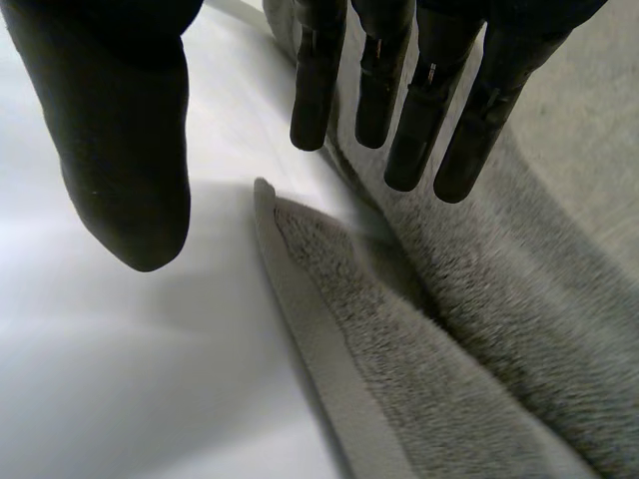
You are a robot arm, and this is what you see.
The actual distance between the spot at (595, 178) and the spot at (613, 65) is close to 0.166 m.
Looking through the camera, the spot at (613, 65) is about 0.572 m away.
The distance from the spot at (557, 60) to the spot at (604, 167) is 0.195 m.
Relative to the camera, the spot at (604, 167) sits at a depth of 0.574 m.
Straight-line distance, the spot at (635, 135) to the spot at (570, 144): 0.080 m.
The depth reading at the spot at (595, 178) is 0.581 m.
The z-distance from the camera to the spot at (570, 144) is 0.609 m.
